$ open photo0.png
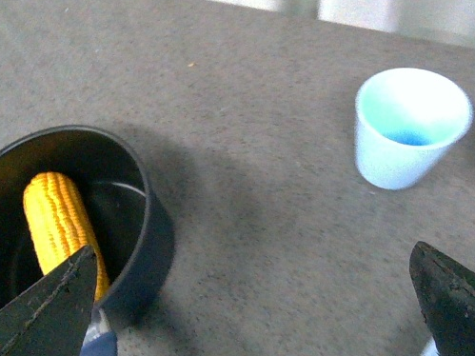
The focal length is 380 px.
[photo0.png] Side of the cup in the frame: right.
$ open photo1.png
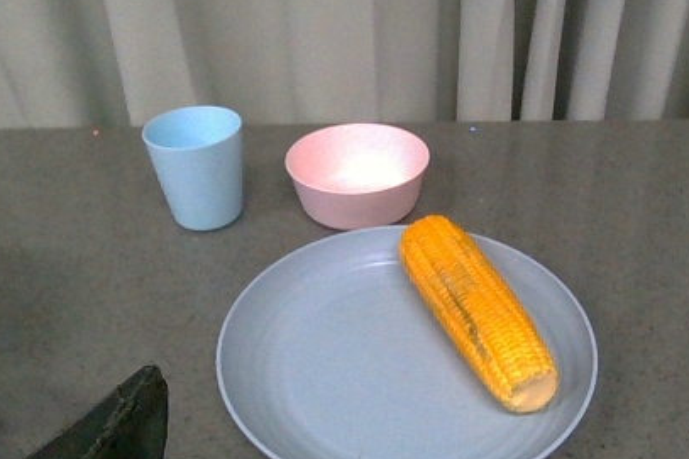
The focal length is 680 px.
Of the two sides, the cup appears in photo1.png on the left.
